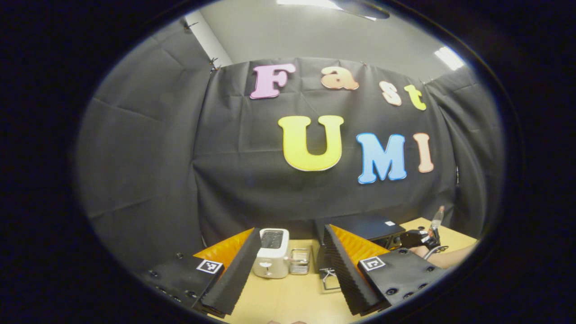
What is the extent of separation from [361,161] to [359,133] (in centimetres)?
18.2

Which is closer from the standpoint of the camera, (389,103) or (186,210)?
(186,210)

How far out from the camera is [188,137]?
64.6 cm

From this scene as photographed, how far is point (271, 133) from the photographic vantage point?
0.750 metres

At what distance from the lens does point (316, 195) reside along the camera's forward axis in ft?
2.408

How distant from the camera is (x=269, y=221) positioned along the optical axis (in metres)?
0.736

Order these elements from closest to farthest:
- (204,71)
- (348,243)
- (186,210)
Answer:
(348,243)
(186,210)
(204,71)

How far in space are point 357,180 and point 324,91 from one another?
0.636 metres

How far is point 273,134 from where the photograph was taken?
749mm

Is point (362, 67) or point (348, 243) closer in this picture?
point (348, 243)

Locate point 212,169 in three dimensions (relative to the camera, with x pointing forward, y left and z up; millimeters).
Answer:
(732, 428, -33)

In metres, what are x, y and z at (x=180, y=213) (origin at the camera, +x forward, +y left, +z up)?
(0.520, 0.533, -0.275)

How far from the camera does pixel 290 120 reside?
74.7cm

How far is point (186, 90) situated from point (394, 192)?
1.454m

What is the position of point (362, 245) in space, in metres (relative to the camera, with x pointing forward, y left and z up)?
(0.091, -0.062, -0.078)

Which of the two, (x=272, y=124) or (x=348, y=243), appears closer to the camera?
(x=348, y=243)

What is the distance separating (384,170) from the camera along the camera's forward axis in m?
0.721

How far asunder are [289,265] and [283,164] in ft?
1.752

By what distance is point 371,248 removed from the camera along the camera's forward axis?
8.2 centimetres

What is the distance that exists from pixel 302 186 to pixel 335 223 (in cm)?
27.5

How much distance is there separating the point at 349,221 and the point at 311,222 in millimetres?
248

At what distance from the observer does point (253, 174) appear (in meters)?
0.730

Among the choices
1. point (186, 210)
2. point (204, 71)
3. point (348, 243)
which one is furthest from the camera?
point (204, 71)
